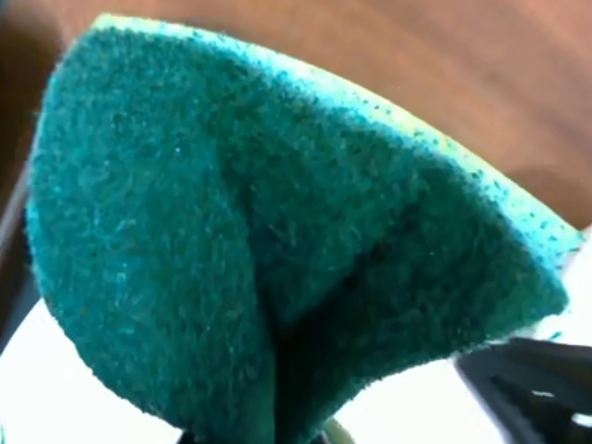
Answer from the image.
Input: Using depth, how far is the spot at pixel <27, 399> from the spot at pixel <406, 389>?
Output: 16.5 centimetres
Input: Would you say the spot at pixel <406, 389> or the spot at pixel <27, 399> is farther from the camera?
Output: the spot at pixel <406, 389>
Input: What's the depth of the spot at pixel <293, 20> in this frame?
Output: 20.4 centimetres
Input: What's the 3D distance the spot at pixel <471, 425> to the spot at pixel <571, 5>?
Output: 24.6 centimetres
